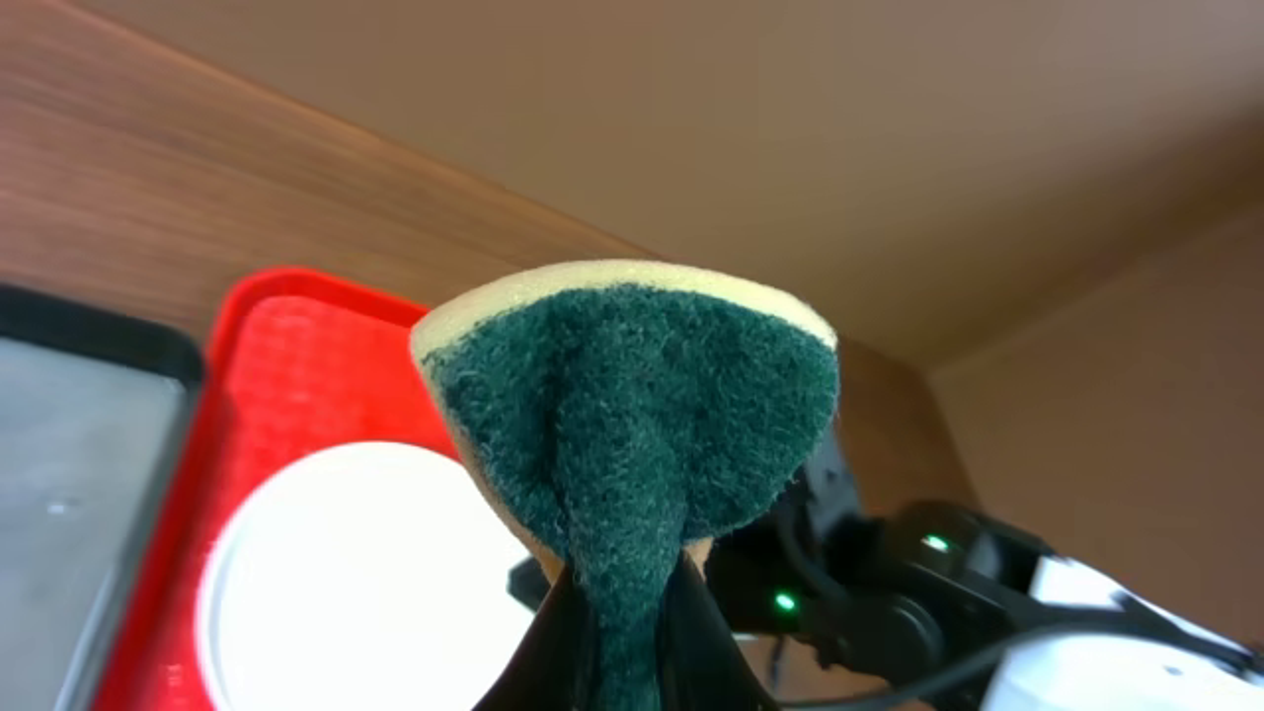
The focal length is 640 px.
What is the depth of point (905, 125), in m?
0.622
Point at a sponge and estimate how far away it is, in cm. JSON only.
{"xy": [629, 376], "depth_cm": 7.5}
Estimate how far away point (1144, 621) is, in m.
0.229
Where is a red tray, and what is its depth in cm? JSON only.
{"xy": [313, 388], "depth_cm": 40.9}
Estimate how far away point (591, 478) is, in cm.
7.4
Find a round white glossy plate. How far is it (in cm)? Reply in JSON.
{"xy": [362, 615], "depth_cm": 35.9}
